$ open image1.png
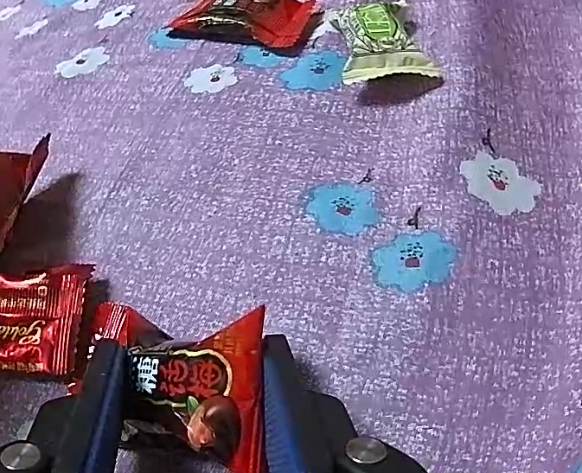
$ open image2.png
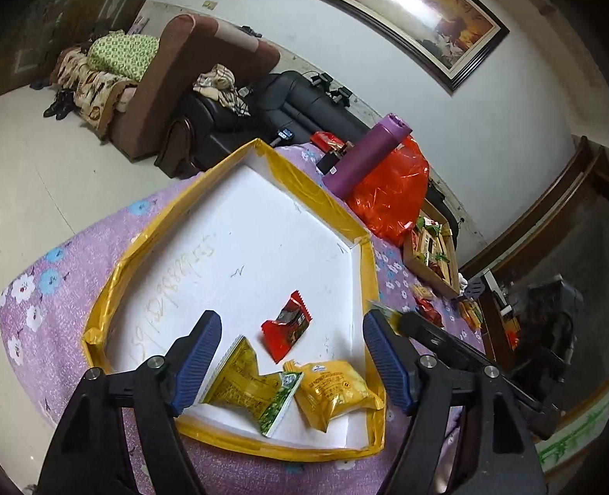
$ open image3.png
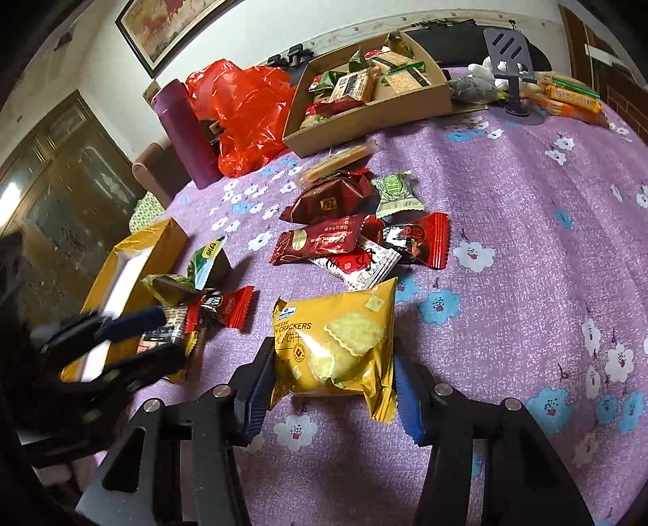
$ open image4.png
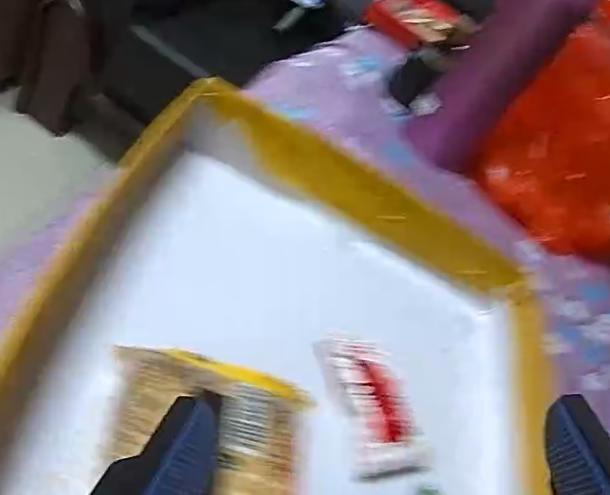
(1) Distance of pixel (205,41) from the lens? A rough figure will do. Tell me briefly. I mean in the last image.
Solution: It's about 114 cm away.
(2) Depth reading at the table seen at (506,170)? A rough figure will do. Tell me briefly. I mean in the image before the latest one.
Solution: Roughly 15 cm.
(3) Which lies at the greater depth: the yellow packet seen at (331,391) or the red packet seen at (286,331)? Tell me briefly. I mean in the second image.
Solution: Farther: the red packet
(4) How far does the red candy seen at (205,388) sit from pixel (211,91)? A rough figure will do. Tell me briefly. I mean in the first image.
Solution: Looks like 12 cm.
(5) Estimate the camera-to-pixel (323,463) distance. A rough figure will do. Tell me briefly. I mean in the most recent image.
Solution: Estimated at 22 cm.
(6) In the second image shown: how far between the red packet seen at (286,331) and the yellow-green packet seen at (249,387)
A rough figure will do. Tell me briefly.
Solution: About 7 cm apart.
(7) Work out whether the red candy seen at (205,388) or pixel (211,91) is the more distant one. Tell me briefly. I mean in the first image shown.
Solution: Pixel (211,91) is further.
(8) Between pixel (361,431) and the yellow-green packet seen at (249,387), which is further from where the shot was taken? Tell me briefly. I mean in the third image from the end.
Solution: I'd go with pixel (361,431).
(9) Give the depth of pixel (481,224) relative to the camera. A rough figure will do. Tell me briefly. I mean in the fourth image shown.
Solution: It's 41 cm away.
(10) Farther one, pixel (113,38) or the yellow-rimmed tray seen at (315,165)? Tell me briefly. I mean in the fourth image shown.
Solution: That's pixel (113,38).
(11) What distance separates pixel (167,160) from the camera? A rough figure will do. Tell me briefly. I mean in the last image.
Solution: Close to 28 cm.
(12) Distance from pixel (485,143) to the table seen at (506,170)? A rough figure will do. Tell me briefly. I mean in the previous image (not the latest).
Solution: It's about 5 cm.
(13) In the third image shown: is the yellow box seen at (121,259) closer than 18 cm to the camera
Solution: no
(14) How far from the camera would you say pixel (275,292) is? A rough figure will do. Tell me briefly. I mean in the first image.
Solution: Pixel (275,292) sits about 14 cm away.
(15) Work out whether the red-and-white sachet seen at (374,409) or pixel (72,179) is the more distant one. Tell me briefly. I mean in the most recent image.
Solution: Pixel (72,179), by depth.
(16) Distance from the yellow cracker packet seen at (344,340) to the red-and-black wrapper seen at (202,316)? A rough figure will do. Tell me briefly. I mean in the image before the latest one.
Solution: It's about 14 cm.
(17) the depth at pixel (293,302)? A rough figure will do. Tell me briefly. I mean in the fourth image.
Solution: Looks like 27 cm.
